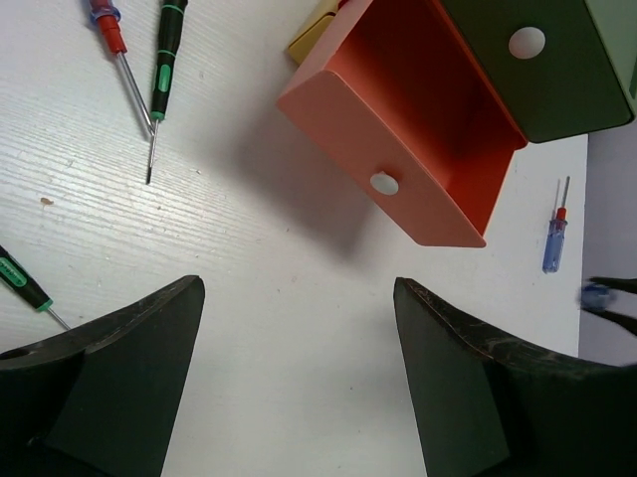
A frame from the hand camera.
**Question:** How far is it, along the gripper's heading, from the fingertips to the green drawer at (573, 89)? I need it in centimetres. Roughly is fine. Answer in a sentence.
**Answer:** The gripper's remaining advance to be level with the green drawer at (573, 89) is 17 cm.

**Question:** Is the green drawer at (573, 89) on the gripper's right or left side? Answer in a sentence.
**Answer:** Horizontally, the green drawer at (573, 89) is offset from the gripper to the right.

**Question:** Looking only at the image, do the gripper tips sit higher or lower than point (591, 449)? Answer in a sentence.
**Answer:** In the image, the gripper tips appear higher than point (591, 449).

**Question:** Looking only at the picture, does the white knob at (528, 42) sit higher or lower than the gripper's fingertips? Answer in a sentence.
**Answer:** In the picture, the white knob at (528, 42) appears higher than the gripper's fingertips.

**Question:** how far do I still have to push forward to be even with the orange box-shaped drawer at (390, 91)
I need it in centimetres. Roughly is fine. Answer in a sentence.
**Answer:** The fingertips would draw even with the orange box-shaped drawer at (390, 91) after a forward move of 23 cm.

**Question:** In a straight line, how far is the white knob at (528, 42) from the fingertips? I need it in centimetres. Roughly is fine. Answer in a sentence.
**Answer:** The distance from the fingertips to the white knob at (528, 42) is 23 cm.

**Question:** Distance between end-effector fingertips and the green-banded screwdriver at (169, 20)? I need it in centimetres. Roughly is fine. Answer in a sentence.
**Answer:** From the fingertips, the distance to the green-banded screwdriver at (169, 20) comes to 25 cm.

